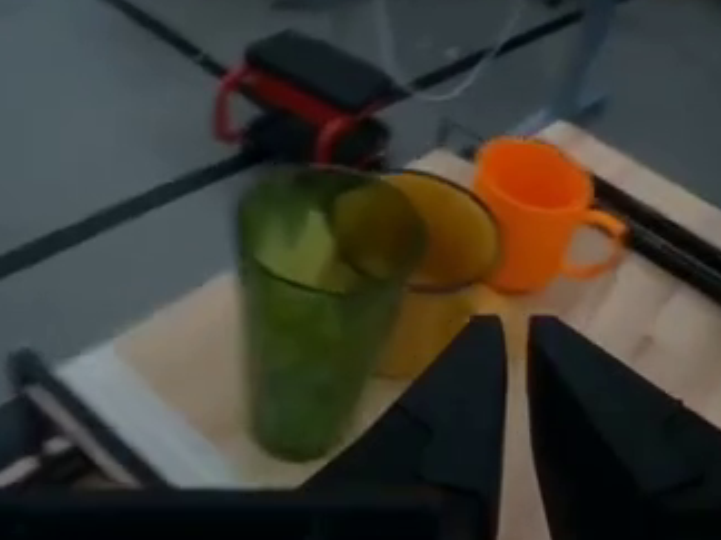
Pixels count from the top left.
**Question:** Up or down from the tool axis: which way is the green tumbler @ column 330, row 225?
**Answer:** Down

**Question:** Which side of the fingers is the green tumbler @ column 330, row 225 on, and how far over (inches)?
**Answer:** Left by 3.0 in

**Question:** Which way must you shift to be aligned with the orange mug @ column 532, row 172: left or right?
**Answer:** Right

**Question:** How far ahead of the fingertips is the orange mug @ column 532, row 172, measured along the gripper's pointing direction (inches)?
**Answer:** About 17.3 in

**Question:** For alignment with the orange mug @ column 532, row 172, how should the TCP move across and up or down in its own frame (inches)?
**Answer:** Right by 1.8 in; down by 3.5 in

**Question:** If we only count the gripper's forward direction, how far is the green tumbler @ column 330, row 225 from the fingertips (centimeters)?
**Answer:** About 25.7 cm

